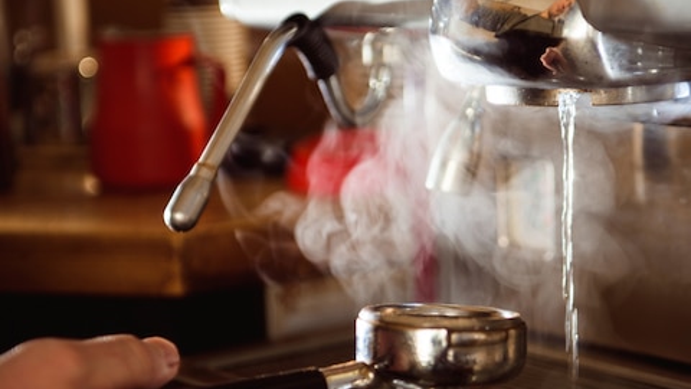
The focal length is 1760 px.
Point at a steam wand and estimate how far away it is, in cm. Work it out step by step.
Pixel: (246, 98)
Edge pixels: (163, 213), (333, 49)
Size in the image = √((333 − 163)² + (213 − 49)²) = 236 px
True size ≈ 12.4 cm
Depth = focal length × true size ÷ size in the image = 1760 × 12.4 ÷ 236 = 92.5 cm
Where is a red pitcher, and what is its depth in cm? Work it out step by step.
Pixel: (150, 110)
Edge pixels: (134, 189), (166, 35)
Size in the image = √((166 − 134)² + (189 − 35)²) = 157 px
True size ≈ 13.3 cm
Depth = focal length × true size ÷ size in the image = 1760 × 13.3 ÷ 157 = 149.1 cm
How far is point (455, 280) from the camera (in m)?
1.213
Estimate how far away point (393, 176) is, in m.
1.312
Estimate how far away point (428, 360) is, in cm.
78.8
